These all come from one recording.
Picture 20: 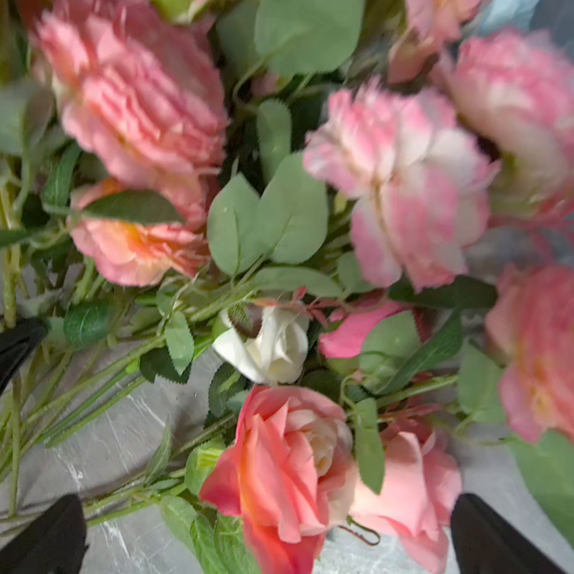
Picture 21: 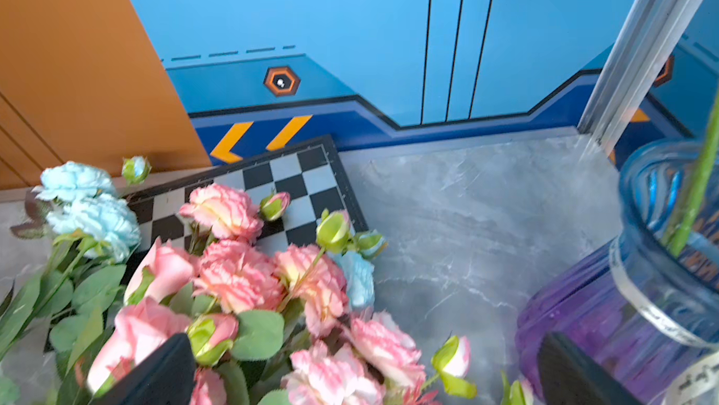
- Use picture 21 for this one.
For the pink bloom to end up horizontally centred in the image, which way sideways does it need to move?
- right
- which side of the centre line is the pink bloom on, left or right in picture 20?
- right
